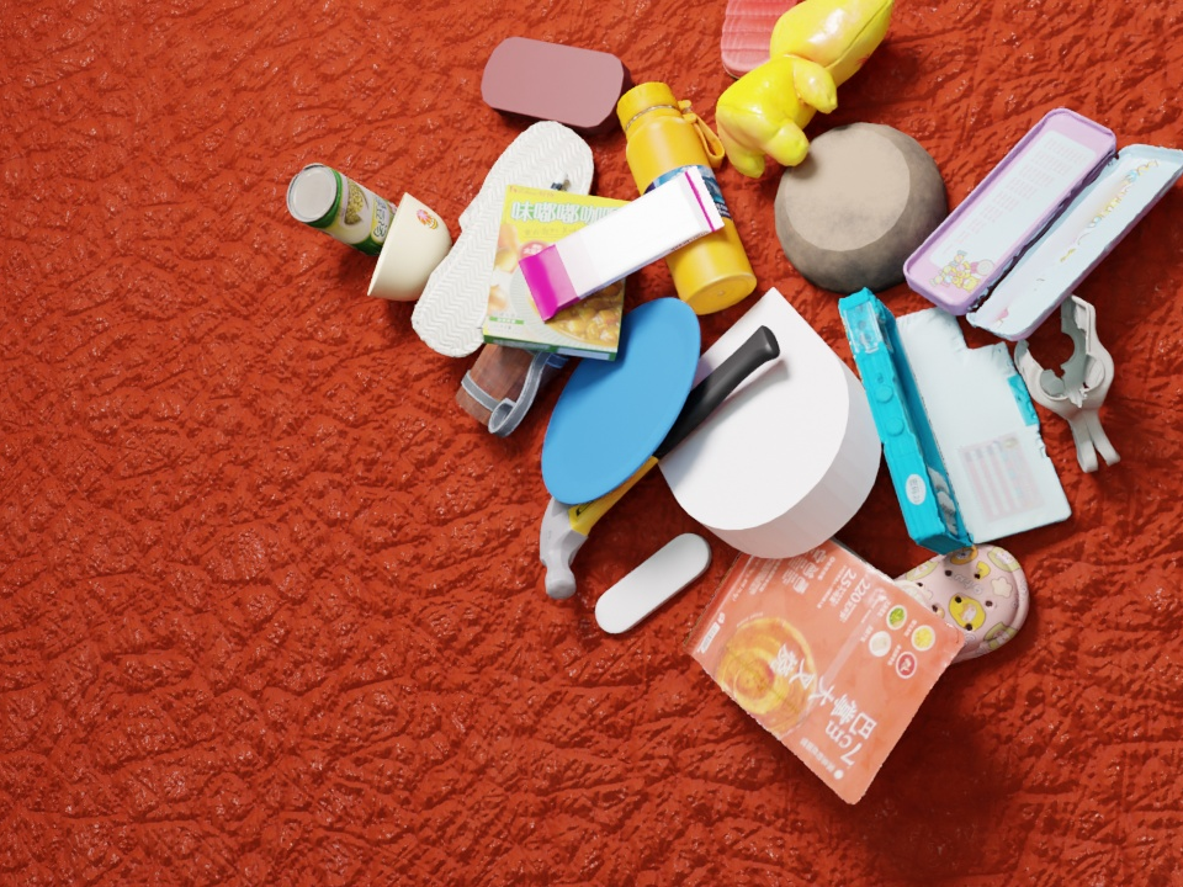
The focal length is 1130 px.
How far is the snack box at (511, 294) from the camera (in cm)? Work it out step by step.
Edges: (573, 193), (549, 352)
Real size across the view ~ 16.1 cm
Size in pixels = sqrt((573 - 549)**2 + (352 - 193)**2) = 161 px
Distance = focal length * real size / size in pixels = 1130 * 16.1 / 161 = 113.0 cm
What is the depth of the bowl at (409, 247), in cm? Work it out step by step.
Edges: (415, 197), (374, 297)
Real size across the view ~ 11.8 cm
Size in pixels = sqrt((415 - 374)**2 + (297 - 197)**2) = 108 px
Distance = focal length * real size / size in pixels = 1130 * 11.8 / 108 = 123.5 cm
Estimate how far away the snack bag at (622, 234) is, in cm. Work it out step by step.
Edges: (528, 290), (710, 194)
Real size across the view ~ 19.6 cm
Size in pixels = sqrt((710 - 528)**2 + (290 - 194)**2) = 206 px
Distance = focal length * real size / size in pixels = 1130 * 19.6 / 206 = 107.5 cm
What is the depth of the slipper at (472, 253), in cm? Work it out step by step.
Edges: (575, 132), (426, 345)
Real size across the view ~ 27.4 cm
Size in pixels = sqrt((575 - 426)**2 + (345 - 132)**2) = 260 px
Distance = focal length * real size / size in pixels = 1130 * 27.4 / 260 = 119.1 cm
